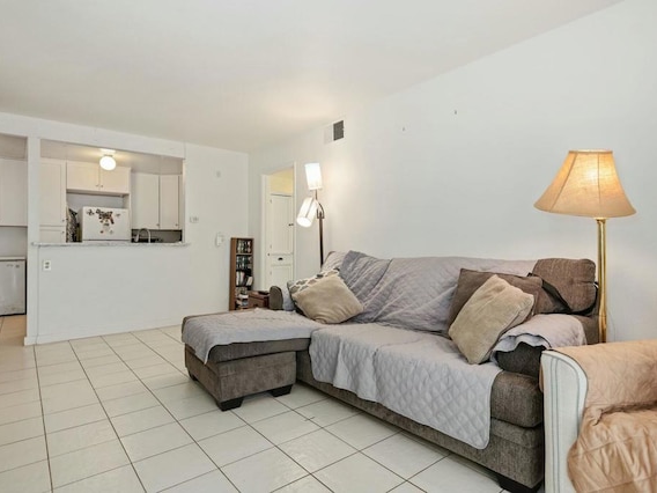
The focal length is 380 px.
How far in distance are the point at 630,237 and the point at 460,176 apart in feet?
3.84

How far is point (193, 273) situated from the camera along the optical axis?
5.31m

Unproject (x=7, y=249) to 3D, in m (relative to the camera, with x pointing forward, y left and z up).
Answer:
(6.10, 5.20, -0.05)

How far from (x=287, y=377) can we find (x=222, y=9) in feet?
7.85

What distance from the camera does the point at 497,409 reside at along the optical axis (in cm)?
165

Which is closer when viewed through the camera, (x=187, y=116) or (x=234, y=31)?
(x=234, y=31)

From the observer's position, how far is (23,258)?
589 centimetres

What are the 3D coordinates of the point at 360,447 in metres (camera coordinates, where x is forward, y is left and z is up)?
(2.00, -0.17, -1.06)

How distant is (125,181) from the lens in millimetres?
6005

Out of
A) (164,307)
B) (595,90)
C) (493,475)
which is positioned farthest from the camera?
(164,307)

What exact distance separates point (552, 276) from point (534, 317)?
14.6 inches

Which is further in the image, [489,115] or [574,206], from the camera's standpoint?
[489,115]

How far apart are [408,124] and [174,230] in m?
4.77

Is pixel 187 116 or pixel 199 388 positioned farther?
pixel 187 116

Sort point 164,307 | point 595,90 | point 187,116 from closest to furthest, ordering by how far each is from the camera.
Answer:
point 595,90 < point 187,116 < point 164,307

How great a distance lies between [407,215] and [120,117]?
3279 millimetres

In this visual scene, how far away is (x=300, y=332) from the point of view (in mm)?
2682

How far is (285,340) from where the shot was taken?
8.62 ft

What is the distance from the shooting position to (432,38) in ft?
8.32

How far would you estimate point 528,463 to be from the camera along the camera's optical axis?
1.55 meters

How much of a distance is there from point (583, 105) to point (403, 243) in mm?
1636

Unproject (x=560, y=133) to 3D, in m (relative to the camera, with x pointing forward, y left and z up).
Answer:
(2.39, -1.48, 0.72)

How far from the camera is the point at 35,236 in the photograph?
4157 millimetres
